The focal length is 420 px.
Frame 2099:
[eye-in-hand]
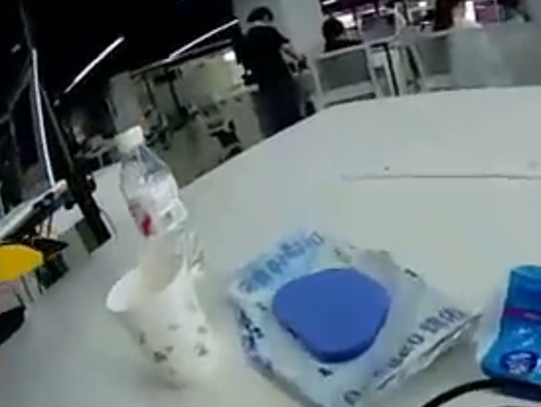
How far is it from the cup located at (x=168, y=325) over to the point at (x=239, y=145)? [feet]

14.5

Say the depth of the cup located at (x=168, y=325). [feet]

0.9

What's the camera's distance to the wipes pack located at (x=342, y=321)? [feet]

0.9

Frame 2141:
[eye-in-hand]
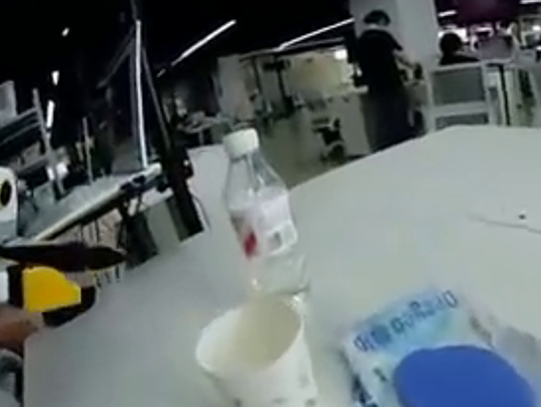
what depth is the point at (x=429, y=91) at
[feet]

9.0

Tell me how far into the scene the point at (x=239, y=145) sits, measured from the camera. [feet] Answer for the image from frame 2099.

15.1

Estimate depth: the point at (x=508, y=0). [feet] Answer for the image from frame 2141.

9.4

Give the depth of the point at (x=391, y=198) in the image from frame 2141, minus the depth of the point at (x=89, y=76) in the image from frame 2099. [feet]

-14.6

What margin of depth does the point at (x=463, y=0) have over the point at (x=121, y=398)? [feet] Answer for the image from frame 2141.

9.3

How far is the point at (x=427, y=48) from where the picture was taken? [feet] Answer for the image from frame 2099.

7.9

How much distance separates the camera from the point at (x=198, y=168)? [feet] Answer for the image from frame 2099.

15.8

